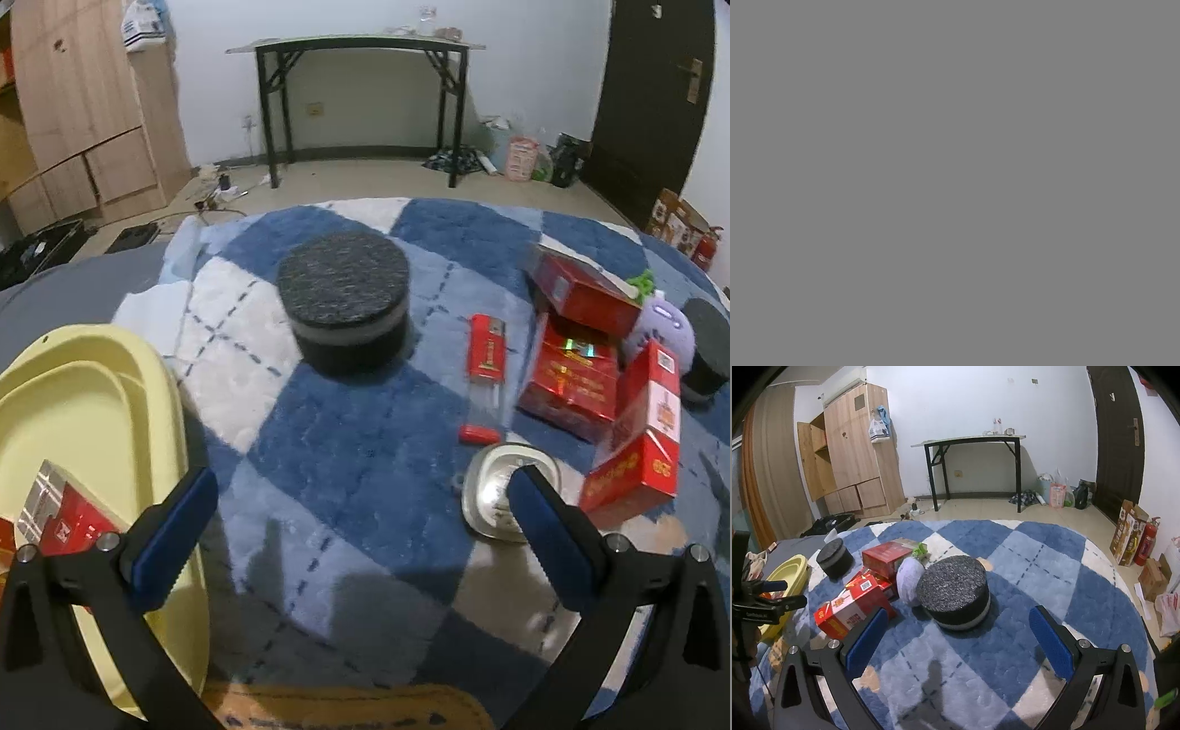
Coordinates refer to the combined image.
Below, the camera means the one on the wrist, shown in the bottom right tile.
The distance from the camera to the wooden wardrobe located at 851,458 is 63.8 in.
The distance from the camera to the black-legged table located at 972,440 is 49.9 in.
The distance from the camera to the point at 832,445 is 59.3 in.
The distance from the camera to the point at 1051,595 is 6.4 in.
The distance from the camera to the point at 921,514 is 73.4 in.
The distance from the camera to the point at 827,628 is 5.5 in.
